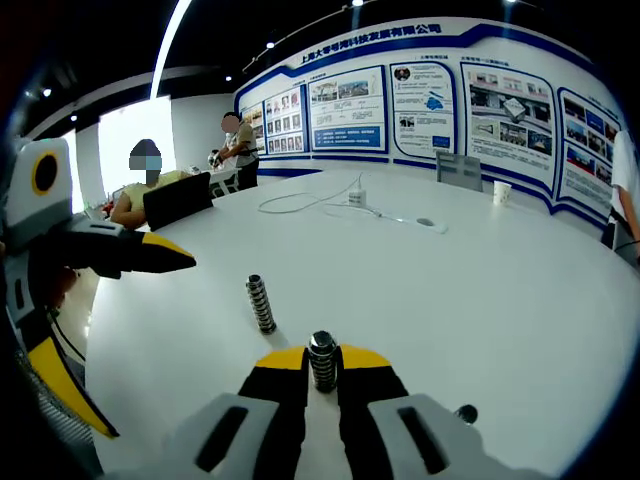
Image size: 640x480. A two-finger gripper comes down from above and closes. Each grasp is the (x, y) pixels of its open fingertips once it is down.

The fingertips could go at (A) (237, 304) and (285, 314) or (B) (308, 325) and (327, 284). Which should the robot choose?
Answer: A

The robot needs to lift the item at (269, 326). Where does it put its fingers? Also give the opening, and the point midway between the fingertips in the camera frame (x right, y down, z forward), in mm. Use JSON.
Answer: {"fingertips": [[245, 329], [274, 288]], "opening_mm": 53, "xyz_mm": [-53, 51, 168]}

